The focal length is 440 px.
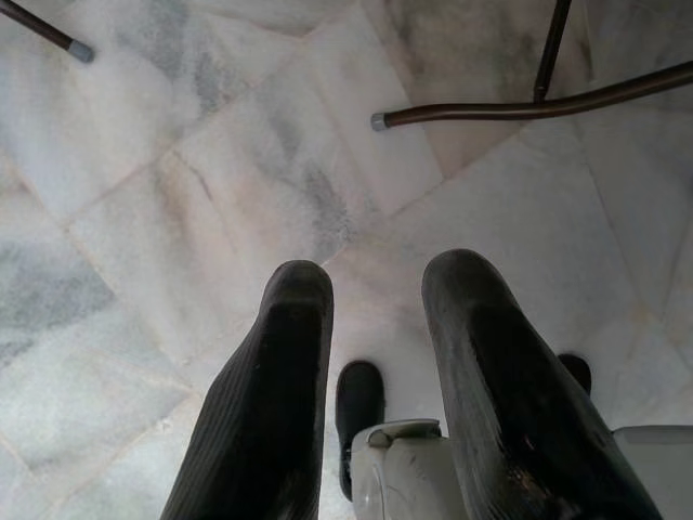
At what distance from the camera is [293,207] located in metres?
0.664

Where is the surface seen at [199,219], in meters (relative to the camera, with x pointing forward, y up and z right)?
(0.659, 0.061, -0.226)

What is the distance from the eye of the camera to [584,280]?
672 mm

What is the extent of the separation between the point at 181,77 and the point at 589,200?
665 mm

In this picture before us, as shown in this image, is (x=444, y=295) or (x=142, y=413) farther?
(x=142, y=413)

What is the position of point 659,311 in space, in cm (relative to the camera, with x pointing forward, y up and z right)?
(67.5, -8.0, 48.4)

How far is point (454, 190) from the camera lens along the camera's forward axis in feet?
2.207

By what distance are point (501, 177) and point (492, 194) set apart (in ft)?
0.104

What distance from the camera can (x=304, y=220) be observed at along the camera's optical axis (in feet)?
2.176

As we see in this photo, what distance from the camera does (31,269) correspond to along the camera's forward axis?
648 millimetres

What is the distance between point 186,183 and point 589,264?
0.632 metres

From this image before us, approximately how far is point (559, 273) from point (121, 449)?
0.708 m

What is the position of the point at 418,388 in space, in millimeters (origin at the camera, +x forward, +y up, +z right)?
(655, -192, 104)

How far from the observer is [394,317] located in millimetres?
659

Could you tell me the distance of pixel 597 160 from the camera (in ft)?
2.261

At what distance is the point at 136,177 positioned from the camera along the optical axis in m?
0.660

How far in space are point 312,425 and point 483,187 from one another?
662mm

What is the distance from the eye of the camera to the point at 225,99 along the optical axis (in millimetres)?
671

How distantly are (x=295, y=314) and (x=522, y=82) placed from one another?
0.730 metres

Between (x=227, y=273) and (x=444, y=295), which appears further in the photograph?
(x=227, y=273)
